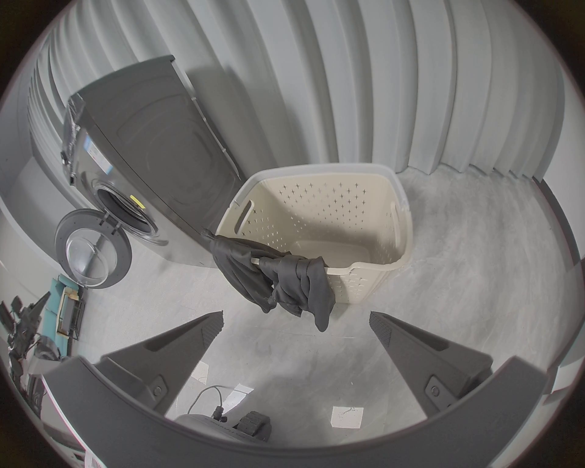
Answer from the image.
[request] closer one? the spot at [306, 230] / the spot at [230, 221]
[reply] The spot at [230, 221]
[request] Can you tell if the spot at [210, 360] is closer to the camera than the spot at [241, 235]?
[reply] No
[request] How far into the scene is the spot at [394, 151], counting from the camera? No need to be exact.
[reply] 654 mm
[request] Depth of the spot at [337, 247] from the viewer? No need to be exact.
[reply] 610 mm
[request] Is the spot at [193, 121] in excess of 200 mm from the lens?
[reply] Yes
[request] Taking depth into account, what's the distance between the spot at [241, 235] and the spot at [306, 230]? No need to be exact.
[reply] 284 mm
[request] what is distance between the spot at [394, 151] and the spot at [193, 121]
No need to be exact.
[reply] 893 mm
